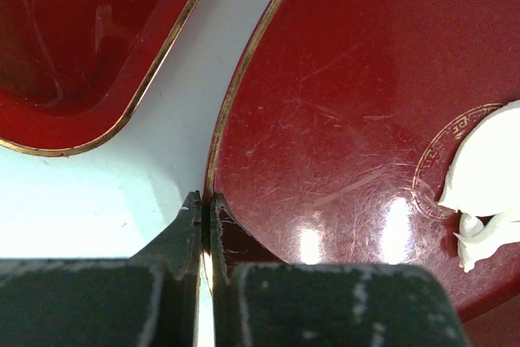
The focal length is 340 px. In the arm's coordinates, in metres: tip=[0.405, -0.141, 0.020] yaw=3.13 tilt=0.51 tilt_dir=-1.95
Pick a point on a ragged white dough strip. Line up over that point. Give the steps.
Ragged white dough strip: at (495, 171)
Where the gripper would land: (206, 195)
Offset right in the picture ≈ 0.156 m
Offset up in the picture ≈ -0.001 m
Picture right, in the arm's axes = (cos(yaw), sin(yaw)) = (cos(3.13), sin(3.13)) = (-1.000, 0.012)
Picture up, in the arm's axes = (-sin(yaw), cos(yaw)) = (-0.012, -1.000)
Move = offset right × picture right + offset up × picture up = 0.156 × (-1.000, 0.012) + (-0.001) × (-0.012, -1.000) = (-0.156, 0.003) m
Target = tip + move = (0.405, -0.141) + (-0.156, 0.003) = (0.249, -0.138) m
Length of the move = √((-0.156)² + 0.003²) = 0.156 m
Lined up before the move (within 0.02 m)? 0.156 ≥ 0.02, so no
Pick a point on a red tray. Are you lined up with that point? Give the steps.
Red tray: at (41, 42)
Where the gripper would land: (206, 195)
Offset right in the picture ≈ -0.059 m
Offset up in the picture ≈ 0.067 m
Picture right, in the arm's axes = (cos(yaw), sin(yaw)) = (cos(3.13), sin(3.13)) = (-1.000, 0.012)
Picture up, in the arm's axes = (-sin(yaw), cos(yaw)) = (-0.012, -1.000)
Move = offset right × picture right + offset up × picture up = -0.059 × (-1.000, 0.012) + 0.067 × (-0.012, -1.000) = (0.058, -0.068) m
Target = tip + move = (0.405, -0.141) + (0.058, -0.068) = (0.463, -0.209) m
Length of the move = √(0.058² + (-0.068)²) = 0.089 m
Lined up (within 0.02 m)? 0.089 ≥ 0.02, so no
